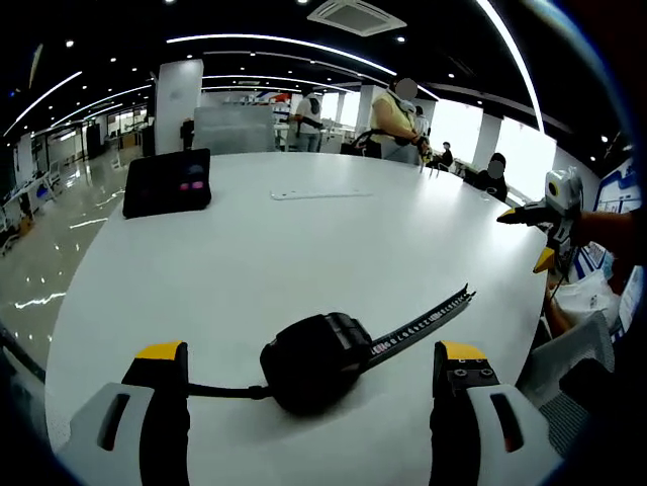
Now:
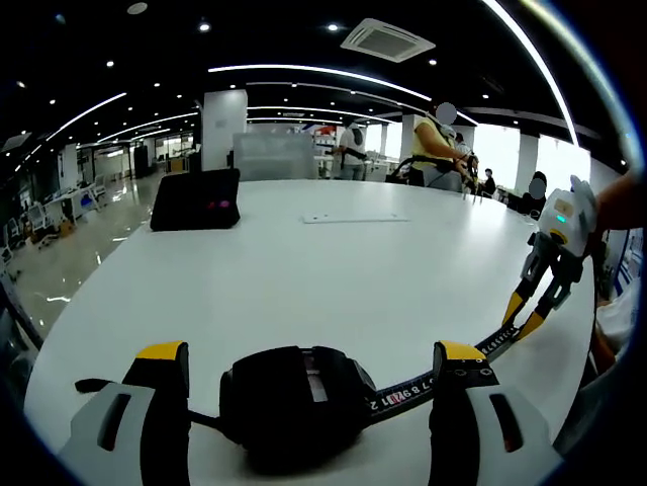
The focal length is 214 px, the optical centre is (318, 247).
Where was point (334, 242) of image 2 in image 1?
[304, 218]
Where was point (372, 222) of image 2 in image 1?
[336, 197]
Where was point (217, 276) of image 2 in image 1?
[206, 260]
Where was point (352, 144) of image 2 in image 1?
[308, 113]
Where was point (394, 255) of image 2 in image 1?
[360, 230]
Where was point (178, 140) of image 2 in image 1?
[130, 114]
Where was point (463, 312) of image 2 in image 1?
[422, 279]
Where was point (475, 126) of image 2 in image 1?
[436, 100]
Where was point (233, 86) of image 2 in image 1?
[189, 56]
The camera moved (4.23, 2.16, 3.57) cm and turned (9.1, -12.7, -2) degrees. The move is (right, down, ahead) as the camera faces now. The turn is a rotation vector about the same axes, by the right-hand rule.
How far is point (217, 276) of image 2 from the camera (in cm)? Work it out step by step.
In image 1: (206, 260)
Lens distortion: too large to triangulate
Depth by eye ≈ 28.8 cm
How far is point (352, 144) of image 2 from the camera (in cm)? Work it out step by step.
In image 1: (308, 113)
Lens distortion: too large to triangulate
Depth by eye ≈ 250.9 cm
